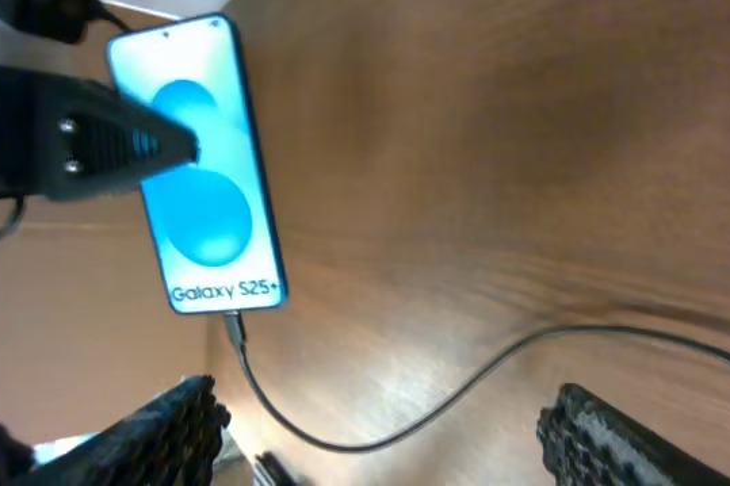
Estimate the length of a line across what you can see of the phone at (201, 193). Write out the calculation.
Physical size ≈ 15.7 cm
Opposite edges: (169, 25), (224, 311)
Size in pixels = √((224 − 169)² + (311 − 25)²) = 291 px
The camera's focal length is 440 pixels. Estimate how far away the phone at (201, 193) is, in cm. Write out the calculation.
Distance = focal length × physical size / size in pixels = 440 × 15.7 / 291 = 23.7 cm
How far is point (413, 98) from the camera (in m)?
0.38
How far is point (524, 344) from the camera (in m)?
0.29
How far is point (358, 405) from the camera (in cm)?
45.8
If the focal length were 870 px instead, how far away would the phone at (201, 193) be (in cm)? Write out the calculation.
Distance = focal length × physical size / size in pixels = 870 × 15.7 / 291 = 46.9 cm
